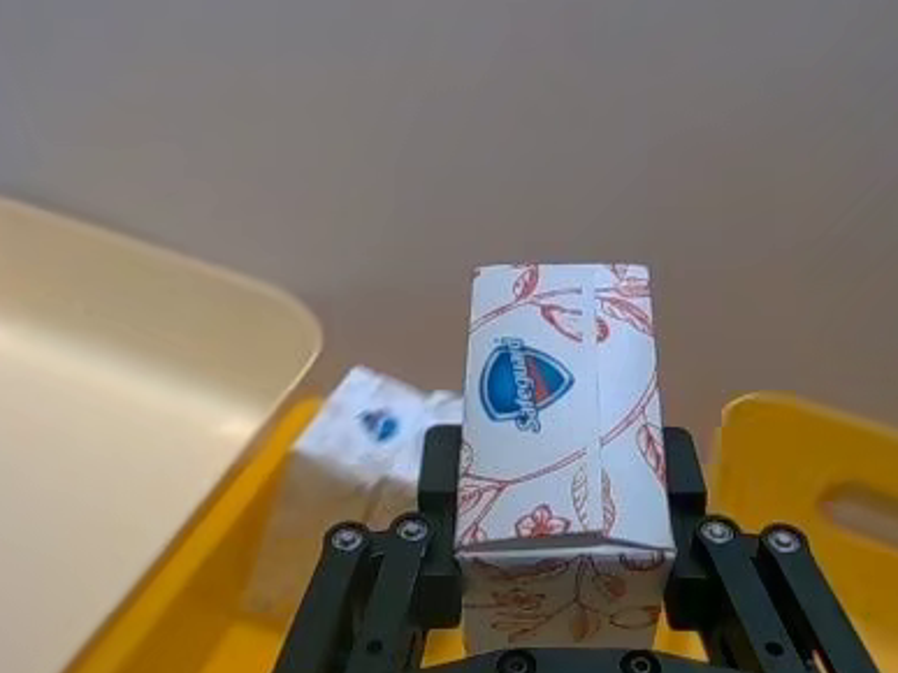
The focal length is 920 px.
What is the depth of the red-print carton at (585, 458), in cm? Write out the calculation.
Actual size ≈ 3.3 cm
Endpoints: (462, 458), (662, 458)
Apparent size = 662 − 462 = 200 px
Depth = focal length × actual size ÷ apparent size = 920 × 3.3 ÷ 200 = 15.2 cm
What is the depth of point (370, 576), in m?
0.146
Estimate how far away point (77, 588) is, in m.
0.387
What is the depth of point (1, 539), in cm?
39.8
